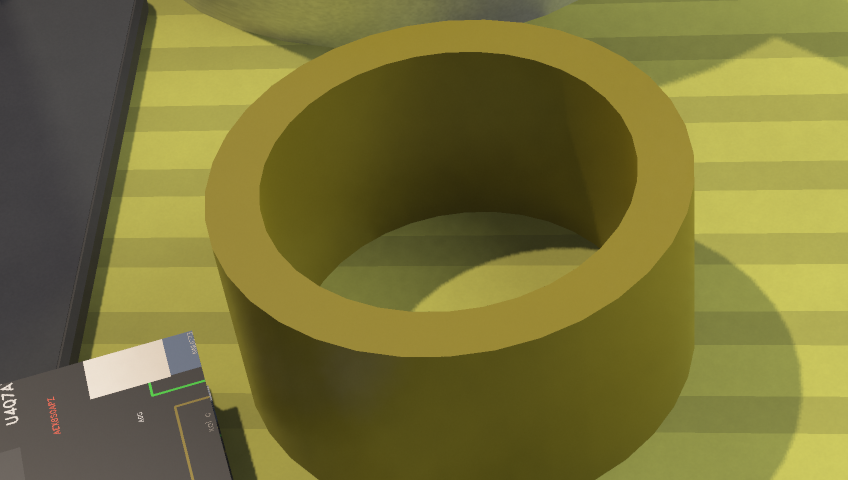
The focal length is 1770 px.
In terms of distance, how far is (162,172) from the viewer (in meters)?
0.437

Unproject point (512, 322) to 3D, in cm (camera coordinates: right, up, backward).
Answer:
(1.6, -1.5, -32.4)

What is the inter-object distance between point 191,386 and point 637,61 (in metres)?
0.153

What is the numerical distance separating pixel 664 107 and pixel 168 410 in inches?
4.64

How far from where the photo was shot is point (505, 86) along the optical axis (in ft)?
1.265

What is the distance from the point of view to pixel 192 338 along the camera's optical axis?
1.215 ft

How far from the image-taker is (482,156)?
40.2cm

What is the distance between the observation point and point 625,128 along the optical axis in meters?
0.360

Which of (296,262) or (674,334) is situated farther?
(296,262)

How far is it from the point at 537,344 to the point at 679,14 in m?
0.164

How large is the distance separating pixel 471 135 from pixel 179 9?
0.401 feet

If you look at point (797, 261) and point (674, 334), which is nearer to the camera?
point (674, 334)

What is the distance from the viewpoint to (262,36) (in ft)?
1.547

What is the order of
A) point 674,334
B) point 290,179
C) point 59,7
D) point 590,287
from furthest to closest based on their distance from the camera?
point 59,7
point 290,179
point 674,334
point 590,287

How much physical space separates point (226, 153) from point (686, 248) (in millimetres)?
96

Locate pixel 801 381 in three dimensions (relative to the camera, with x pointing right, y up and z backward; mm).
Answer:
(78, -29, -369)

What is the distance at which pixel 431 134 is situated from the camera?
398 mm

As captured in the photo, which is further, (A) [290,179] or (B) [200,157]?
(B) [200,157]

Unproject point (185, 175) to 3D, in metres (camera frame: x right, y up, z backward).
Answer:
(-0.059, 0.016, -0.435)

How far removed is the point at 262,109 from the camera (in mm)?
375

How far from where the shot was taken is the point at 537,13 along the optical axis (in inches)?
18.23

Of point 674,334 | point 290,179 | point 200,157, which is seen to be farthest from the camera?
point 200,157

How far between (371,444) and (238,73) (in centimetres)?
14.9
